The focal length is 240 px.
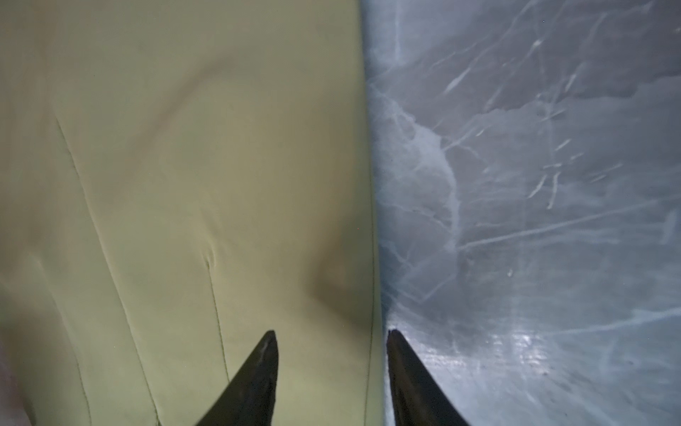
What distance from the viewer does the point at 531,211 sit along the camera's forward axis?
0.309 ft

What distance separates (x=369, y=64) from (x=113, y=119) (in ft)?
0.512

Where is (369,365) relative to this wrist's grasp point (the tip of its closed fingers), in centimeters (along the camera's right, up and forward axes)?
(1.8, -2.4, 2.6)

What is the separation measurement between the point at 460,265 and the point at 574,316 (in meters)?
0.043

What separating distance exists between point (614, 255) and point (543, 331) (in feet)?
0.119

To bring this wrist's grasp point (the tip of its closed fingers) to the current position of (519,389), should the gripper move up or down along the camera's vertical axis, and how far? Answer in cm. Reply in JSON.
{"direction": "down", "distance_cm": 2.1}

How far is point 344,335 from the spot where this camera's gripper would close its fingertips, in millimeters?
31

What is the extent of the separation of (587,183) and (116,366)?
29.3 cm

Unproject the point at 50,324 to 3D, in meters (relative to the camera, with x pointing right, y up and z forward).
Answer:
(-0.234, -0.090, 0.197)

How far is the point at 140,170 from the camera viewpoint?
0.141 m

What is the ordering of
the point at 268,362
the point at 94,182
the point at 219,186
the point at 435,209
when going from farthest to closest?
1. the point at 94,182
2. the point at 219,186
3. the point at 435,209
4. the point at 268,362

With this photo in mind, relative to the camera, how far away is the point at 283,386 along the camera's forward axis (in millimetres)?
138

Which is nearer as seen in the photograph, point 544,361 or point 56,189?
point 544,361

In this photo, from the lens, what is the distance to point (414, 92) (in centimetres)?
10.4

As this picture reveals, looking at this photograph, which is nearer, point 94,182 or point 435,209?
point 435,209

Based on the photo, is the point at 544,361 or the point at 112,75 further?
the point at 112,75

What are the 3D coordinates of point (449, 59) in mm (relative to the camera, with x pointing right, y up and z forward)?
(48, 57, 99)

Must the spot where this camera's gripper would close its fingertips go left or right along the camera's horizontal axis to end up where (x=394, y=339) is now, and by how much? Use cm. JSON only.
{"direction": "right", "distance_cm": 2.2}

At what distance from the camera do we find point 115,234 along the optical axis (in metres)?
0.156

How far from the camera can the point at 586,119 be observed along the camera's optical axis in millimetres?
87

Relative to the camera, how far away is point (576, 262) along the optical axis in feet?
0.299

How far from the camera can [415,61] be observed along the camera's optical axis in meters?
0.103

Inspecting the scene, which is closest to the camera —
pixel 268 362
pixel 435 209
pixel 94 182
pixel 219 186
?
pixel 268 362

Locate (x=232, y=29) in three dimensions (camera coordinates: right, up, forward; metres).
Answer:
(-0.048, 0.080, 0.115)

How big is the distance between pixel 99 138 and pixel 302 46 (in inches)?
5.67

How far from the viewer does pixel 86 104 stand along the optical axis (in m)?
0.154

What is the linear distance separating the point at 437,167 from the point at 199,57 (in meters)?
0.127
